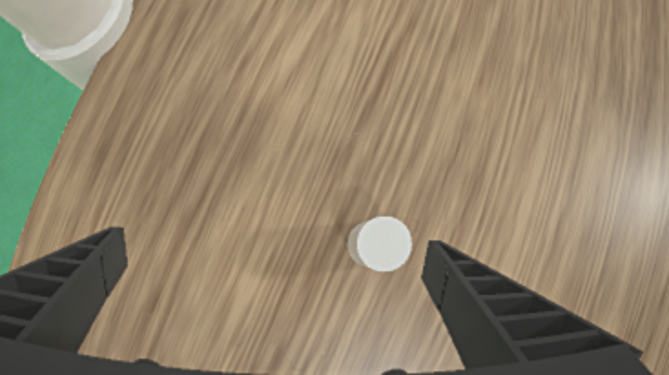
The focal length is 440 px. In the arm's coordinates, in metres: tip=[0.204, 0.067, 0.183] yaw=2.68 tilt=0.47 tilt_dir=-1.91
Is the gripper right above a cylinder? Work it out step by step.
Cylinder: at (380, 244)
Where the gripper would land: (290, 249)
Error right in the picture ≈ 0.047 m
Error up in the picture ≈ 0.004 m
Picture right, in the arm's axes = (cos(yaw), sin(yaw)) = (cos(2.68), sin(2.68)) = (-0.895, 0.445)
Picture up, in the arm's axes = (-sin(yaw), cos(yaw)) = (-0.445, -0.895)
Move = error right × picture right + error up × picture up = 0.047 × (-0.895, 0.445) + 0.004 × (-0.445, -0.895) = (-0.044, 0.017) m
Goal = tip + move = (0.204, 0.067) + (-0.044, 0.017) = (0.160, 0.084) m
Length of the move = √((-0.044)² + 0.017²) = 0.047 m
Lined up (within 0.02 m)? 0.047 ≥ 0.02, so no
